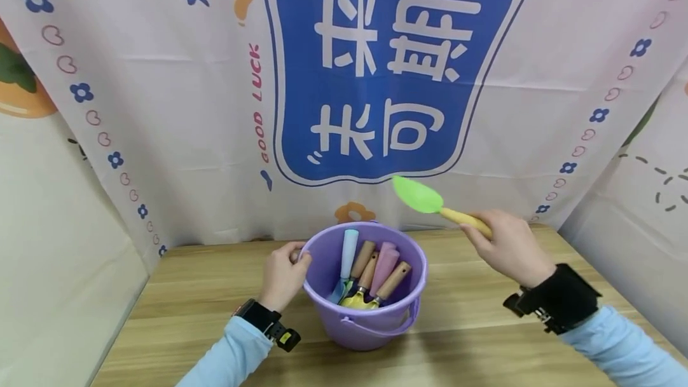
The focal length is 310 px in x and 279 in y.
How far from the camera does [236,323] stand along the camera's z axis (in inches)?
14.90

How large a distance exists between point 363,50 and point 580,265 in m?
0.696

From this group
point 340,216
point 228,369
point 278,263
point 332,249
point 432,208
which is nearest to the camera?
point 228,369

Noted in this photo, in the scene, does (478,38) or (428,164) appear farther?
(428,164)

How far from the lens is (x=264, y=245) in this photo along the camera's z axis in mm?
764

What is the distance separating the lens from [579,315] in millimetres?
321

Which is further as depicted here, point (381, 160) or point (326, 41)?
point (381, 160)

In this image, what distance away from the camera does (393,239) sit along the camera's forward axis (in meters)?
0.544

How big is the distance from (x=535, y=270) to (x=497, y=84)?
0.389m

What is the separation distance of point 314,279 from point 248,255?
0.230 metres

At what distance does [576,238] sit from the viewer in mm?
813

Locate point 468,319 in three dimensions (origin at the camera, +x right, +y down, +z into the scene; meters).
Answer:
(0.240, 0.272, 0.582)

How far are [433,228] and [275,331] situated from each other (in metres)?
0.546

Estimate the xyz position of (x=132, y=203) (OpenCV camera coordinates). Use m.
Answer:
(-0.430, 0.023, 0.627)

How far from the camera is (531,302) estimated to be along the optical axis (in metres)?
0.349

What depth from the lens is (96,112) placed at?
537 millimetres

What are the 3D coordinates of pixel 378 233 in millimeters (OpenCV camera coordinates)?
(63, 82, 554)

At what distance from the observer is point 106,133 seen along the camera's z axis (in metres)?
0.559

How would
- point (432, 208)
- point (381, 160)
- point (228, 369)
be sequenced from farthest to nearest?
point (381, 160)
point (432, 208)
point (228, 369)

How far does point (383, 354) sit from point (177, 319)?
1.256 ft

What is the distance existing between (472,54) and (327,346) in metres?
0.624

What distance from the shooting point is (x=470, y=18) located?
49.0cm

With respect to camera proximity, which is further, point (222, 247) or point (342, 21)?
point (222, 247)
